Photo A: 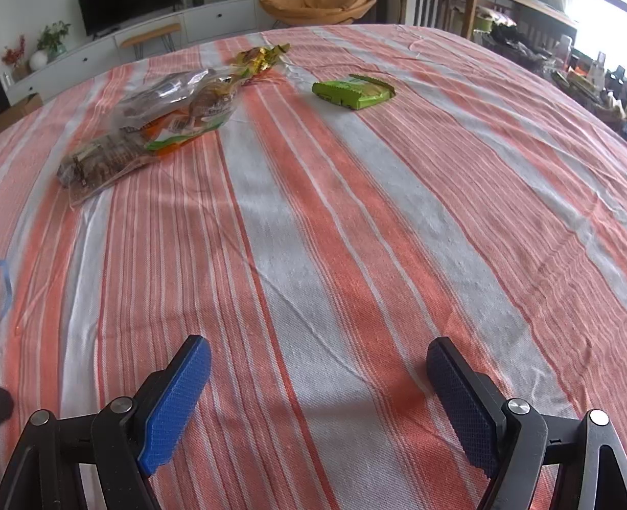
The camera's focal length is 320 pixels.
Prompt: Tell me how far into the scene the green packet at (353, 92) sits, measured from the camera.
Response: I'd say 229 millimetres.

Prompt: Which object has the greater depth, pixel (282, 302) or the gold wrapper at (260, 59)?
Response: Farther: the gold wrapper at (260, 59)

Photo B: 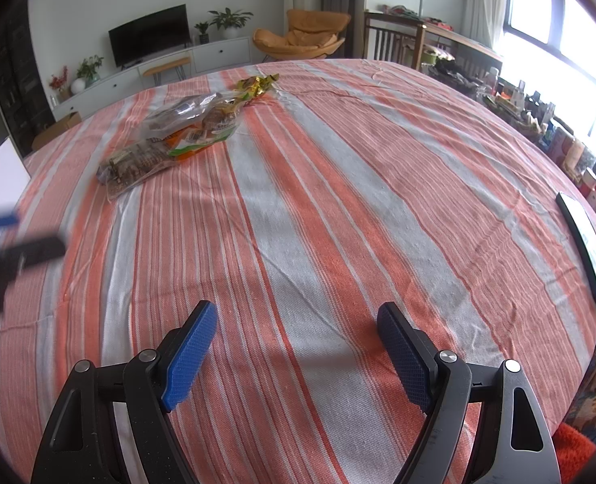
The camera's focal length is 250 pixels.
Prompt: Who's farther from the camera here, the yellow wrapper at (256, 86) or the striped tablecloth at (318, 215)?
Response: The yellow wrapper is the more distant one.

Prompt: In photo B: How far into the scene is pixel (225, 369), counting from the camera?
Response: It's roughly 101 millimetres from the lens.

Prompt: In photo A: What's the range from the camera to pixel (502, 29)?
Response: Maybe 587 millimetres.

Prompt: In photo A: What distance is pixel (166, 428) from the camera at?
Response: Roughly 70 millimetres from the viewpoint.

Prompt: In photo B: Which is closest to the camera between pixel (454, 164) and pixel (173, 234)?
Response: That's pixel (173, 234).

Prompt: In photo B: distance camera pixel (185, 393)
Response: Its depth is about 68 millimetres.

